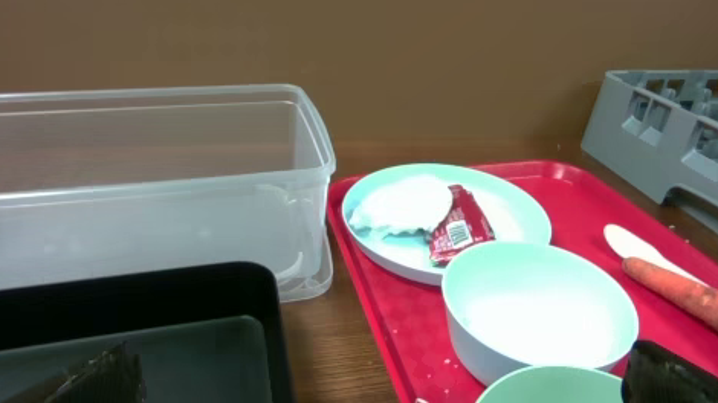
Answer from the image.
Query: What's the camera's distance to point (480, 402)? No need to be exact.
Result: around 0.24 m
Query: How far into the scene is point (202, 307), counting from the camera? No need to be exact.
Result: around 0.34 m
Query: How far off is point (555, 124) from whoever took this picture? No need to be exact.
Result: around 0.65 m
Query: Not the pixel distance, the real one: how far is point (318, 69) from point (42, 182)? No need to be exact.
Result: around 0.29 m
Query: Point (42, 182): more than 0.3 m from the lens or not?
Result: yes
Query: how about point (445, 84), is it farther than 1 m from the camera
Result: no
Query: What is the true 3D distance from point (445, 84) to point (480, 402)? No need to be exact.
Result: around 0.44 m
